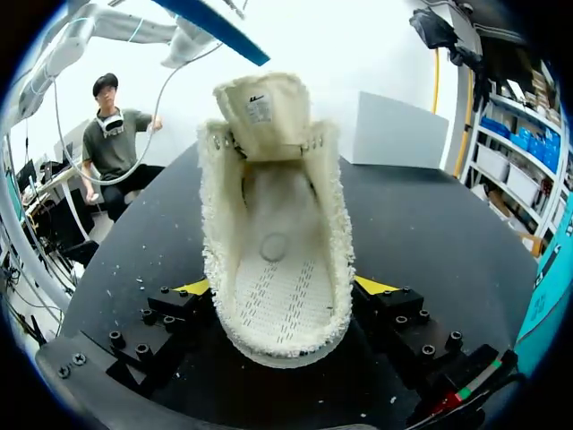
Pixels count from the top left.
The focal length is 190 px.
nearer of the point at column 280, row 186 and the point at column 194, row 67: the point at column 280, row 186
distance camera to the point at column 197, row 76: 1058 millimeters
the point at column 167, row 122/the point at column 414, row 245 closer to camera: the point at column 414, row 245
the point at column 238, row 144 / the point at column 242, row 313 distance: 95 millimeters
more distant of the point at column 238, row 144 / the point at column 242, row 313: the point at column 238, row 144
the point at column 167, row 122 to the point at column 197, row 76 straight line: 454 millimeters
